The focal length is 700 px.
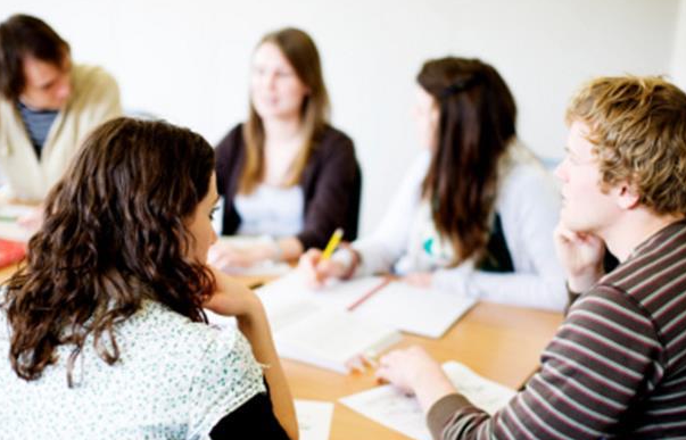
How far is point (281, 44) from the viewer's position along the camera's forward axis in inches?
88.1

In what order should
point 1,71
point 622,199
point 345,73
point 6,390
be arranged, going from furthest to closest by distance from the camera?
point 345,73, point 1,71, point 622,199, point 6,390

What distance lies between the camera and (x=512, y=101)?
1912 mm

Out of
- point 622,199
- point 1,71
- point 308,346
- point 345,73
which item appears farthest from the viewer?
point 345,73

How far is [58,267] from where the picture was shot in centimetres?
86

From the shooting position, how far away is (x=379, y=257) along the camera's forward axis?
2.02m

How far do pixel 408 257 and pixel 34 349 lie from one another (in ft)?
4.63

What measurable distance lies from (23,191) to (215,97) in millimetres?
1605

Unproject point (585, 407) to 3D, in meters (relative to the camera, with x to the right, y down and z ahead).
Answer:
(0.32, 0.25, 0.93)

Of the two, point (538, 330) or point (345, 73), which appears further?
point (345, 73)

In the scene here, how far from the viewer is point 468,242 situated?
1.93m

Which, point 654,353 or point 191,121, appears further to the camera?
point 191,121

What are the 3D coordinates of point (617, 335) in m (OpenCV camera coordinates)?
(0.36, 0.15, 0.92)

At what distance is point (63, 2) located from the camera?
13.3 feet

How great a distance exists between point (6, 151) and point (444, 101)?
4.88ft

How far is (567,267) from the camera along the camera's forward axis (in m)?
1.43

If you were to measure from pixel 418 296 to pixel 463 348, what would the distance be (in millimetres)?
292

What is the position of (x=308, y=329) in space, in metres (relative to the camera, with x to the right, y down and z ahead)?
(-0.07, 0.24, 1.51)

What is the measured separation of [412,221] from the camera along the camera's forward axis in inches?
85.5

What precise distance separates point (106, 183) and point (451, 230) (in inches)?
48.9

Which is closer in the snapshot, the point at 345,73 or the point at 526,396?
the point at 526,396

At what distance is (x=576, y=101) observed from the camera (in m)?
1.14

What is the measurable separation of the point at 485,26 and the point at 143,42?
6.39 ft
